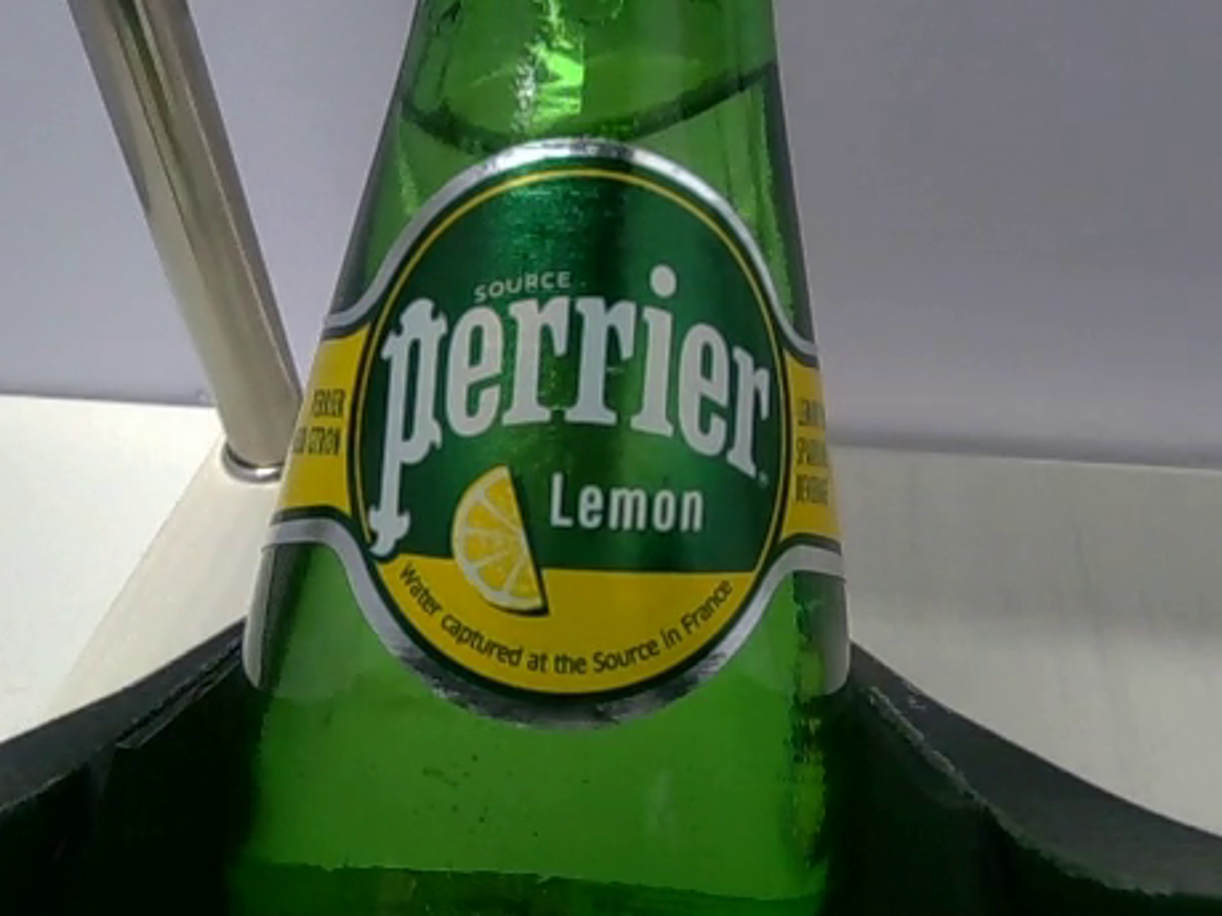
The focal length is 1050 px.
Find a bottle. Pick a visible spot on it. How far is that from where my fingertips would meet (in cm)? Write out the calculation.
Where the fingertips would meet: pixel (545, 636), depth ≈ 14.9 cm
Bottle: pixel (547, 651), depth ≈ 8.6 cm
Ahead = object depth − fingertip depth = 8.6 − 14.9 = -6.3 cm
Right of the fingertips ≈ 0.3 cm
Down from the fingertips ≈ -0.6 cm
Distance = √(ahead² + right² + down²) = √((-6.3)² + 0.3² + (-0.6)²) = 6.3 cm
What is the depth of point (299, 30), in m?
0.31
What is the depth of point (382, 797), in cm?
8.5
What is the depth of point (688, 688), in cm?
8.7
